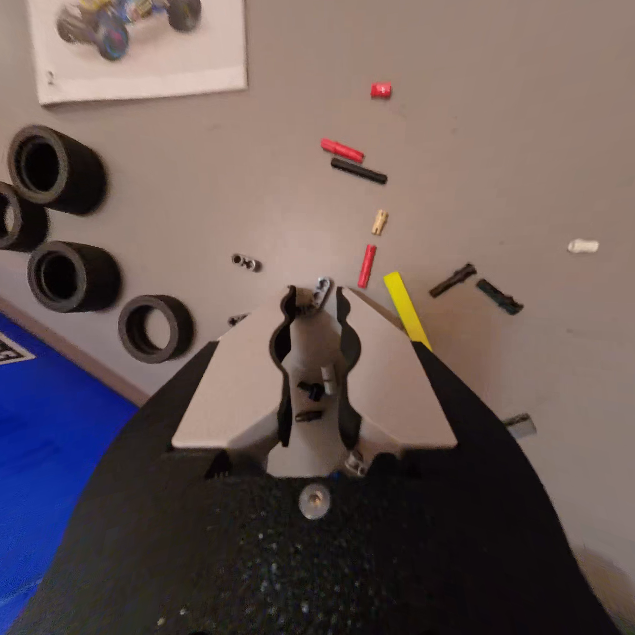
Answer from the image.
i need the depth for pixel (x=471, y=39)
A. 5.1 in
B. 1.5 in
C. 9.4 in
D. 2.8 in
A
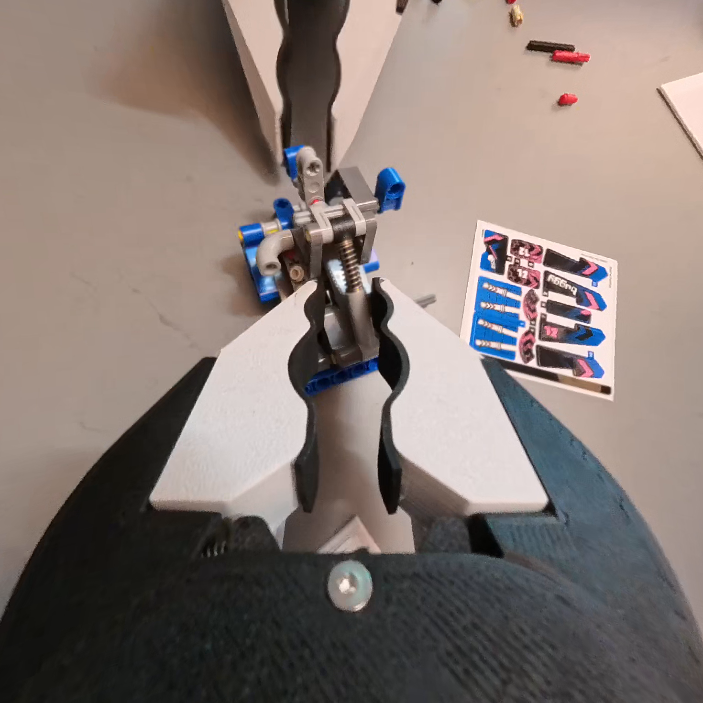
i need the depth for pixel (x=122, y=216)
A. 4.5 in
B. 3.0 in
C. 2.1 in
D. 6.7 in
D
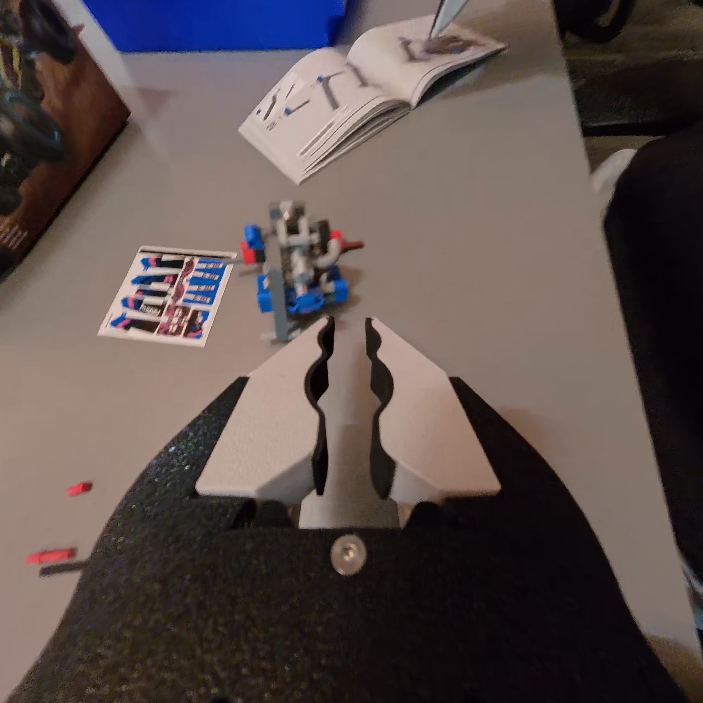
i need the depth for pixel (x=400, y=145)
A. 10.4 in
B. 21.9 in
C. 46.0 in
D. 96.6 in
A
